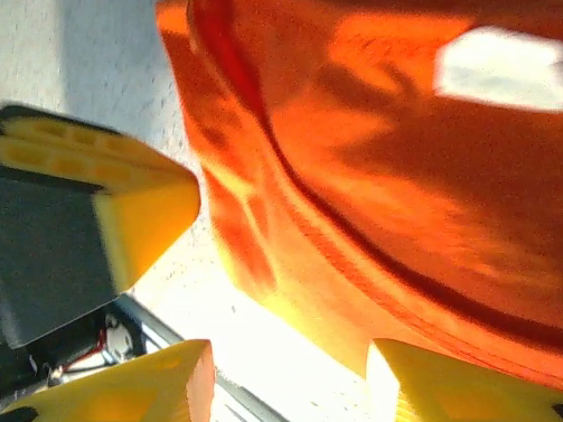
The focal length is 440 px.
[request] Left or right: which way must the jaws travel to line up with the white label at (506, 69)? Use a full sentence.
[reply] In this image, the white label at (506, 69) sits on the gripper's right.
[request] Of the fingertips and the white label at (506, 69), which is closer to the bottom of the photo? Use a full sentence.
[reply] The fingertips are closer to the bottom edge than the white label at (506, 69).
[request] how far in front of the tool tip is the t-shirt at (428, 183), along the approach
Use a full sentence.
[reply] For the fingertips to be even with the t-shirt at (428, 183), the arm must advance 4 cm.
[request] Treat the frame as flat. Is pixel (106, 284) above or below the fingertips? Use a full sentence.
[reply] In the frame, pixel (106, 284) is above the fingertips.
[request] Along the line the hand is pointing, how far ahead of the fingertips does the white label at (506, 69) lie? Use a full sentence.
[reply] Along the gripper's pointing direction, the white label at (506, 69) lies ahead of the fingertips by 2 cm.
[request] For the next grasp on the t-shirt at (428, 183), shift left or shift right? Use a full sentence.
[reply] The side of the gripper that the t-shirt at (428, 183) is on is the right.
